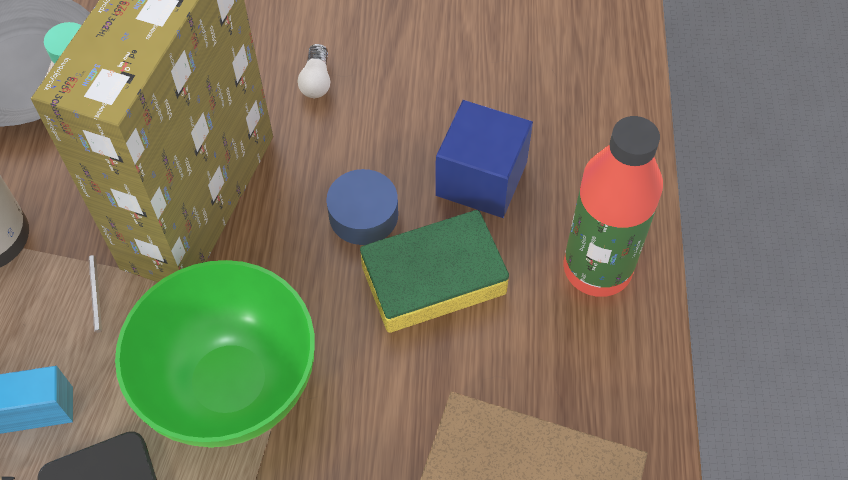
What's the depth of the sponge at (x=434, y=270) in this frame, in cm? A rough figure will do. Don't use digits.

seventy-eight centimetres

Camera-to-box at (x=159, y=125) range, in cm? A rough figure will do. Don't use digits.

sixty-seven centimetres

How far off is the sponge at (x=434, y=270) from the cube at (x=482, y=158), in cm? A rough figure will do. Don't use digits.

nine centimetres

More than 200 centimetres between the camera and the cube at (x=482, y=158)? (yes/no)

no

